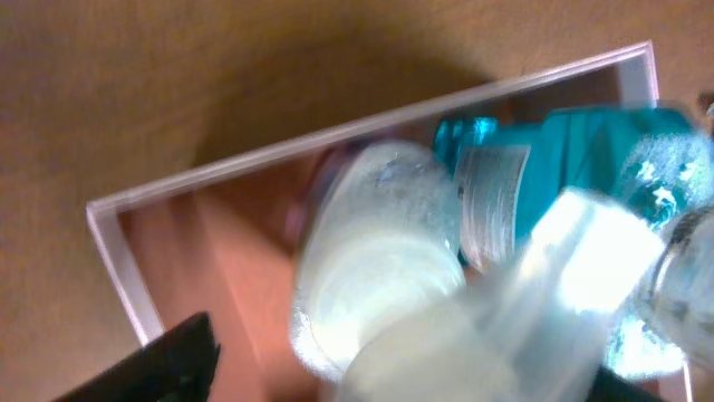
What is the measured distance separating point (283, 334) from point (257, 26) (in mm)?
179

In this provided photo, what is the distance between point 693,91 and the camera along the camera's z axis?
0.743ft

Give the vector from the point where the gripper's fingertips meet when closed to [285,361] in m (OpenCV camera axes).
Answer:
(-0.046, 0.066, 0.132)

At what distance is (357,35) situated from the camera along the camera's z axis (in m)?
0.200

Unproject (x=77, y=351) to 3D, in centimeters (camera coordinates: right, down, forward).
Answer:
(-16.7, 8.8, 21.2)

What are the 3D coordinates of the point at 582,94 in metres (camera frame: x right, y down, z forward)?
(0.097, -0.047, 0.156)

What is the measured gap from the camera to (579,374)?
2.43 inches

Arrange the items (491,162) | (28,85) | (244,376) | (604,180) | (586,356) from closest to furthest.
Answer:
(586,356), (604,180), (491,162), (28,85), (244,376)

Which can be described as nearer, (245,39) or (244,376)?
(245,39)

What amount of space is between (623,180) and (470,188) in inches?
2.63

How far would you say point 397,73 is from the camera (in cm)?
20.6

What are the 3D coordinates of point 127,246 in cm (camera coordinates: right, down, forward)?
(-13.2, 2.5, 20.5)

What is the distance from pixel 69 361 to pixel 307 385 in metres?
0.142

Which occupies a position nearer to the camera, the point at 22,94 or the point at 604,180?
the point at 604,180

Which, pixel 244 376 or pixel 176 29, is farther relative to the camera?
pixel 244 376

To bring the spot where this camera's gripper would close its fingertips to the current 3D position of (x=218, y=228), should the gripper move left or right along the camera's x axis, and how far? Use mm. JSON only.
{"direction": "left", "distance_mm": 81}

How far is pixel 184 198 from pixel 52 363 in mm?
128

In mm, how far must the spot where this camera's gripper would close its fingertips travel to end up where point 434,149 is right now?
135

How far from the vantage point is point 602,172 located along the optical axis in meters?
0.095

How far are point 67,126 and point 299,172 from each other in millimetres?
125

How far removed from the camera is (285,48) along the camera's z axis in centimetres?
19.7

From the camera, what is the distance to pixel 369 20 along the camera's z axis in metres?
0.199

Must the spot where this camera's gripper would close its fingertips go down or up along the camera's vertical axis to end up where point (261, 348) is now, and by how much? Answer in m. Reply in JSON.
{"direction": "down", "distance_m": 0.057}

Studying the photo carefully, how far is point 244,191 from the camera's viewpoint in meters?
0.207

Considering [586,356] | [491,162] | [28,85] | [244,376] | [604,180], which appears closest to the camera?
[586,356]

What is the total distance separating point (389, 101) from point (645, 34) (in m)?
0.162

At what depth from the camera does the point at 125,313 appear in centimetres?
21.2
